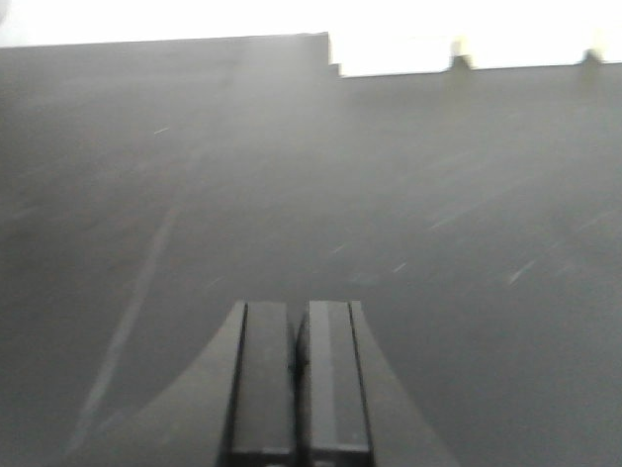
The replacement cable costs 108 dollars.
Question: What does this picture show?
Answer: It shows a close, slightly blurry view of a dark, scuffed surface with a pair of gripper fingers at the bottom edge.

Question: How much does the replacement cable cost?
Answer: The replacement cable costs 108 dollars.

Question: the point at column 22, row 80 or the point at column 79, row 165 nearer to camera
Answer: point at column 79, row 165

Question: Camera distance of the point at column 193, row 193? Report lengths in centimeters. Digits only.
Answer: 41.1

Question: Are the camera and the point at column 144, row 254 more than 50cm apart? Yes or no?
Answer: no

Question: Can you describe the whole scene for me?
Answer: A dark grey surface with faint streaks and light marks fills most of the view. Along the top edge it is very bright, with some white blocky shapes towards the right. Two dark gripper fingers sit side by side at the bottom.

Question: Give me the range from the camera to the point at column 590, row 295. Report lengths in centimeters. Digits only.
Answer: 29.8

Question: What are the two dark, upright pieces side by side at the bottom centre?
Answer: Gripper fingers

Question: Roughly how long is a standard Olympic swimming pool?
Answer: An Olympic swimming pool is 50 metres long.

